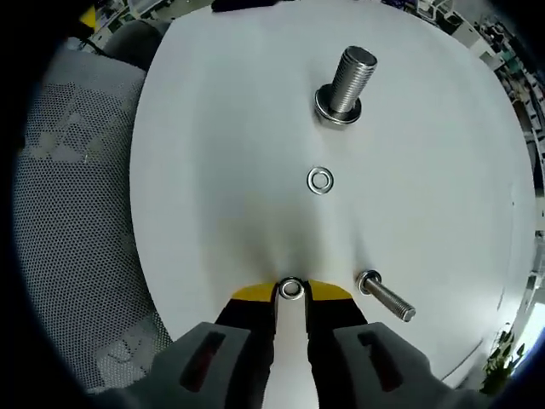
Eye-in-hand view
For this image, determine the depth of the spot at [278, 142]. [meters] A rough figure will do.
0.13 m
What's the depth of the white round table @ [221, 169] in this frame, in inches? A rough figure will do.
5 in
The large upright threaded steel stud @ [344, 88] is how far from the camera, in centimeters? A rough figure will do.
9 cm
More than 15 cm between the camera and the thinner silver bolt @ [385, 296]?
no
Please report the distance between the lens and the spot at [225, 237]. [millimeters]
128 mm
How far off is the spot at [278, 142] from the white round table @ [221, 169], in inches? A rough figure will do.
2 in
